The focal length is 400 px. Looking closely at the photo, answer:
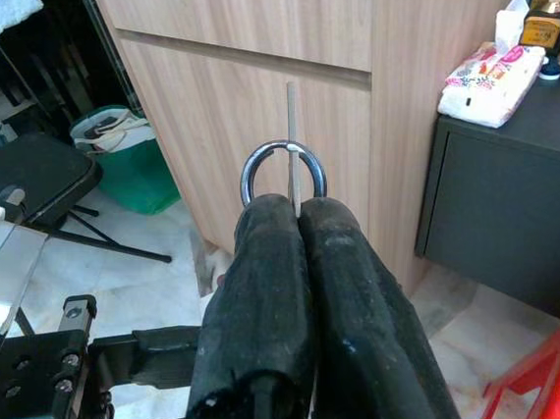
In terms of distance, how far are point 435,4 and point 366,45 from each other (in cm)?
14.3

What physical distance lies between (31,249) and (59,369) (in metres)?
0.047

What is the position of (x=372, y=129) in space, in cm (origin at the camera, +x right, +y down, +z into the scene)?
(11.5, -10.1, 49.4)

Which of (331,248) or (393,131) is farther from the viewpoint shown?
(393,131)

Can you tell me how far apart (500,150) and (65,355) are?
62.0 centimetres

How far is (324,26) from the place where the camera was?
1.440 ft

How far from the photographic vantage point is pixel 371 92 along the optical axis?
0.460m

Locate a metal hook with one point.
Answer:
[285,174]

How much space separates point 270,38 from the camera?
19.87 inches

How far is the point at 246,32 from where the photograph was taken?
1.728 ft

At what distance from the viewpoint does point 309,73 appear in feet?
1.649

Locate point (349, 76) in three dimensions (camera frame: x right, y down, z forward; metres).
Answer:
(0.081, -0.157, 0.465)

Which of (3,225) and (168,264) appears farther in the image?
(168,264)

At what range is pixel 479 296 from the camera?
1024 mm

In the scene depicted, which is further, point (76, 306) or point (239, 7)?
point (239, 7)

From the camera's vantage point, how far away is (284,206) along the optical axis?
0.283 ft

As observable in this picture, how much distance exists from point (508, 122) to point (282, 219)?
0.636 m

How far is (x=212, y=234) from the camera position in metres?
1.101
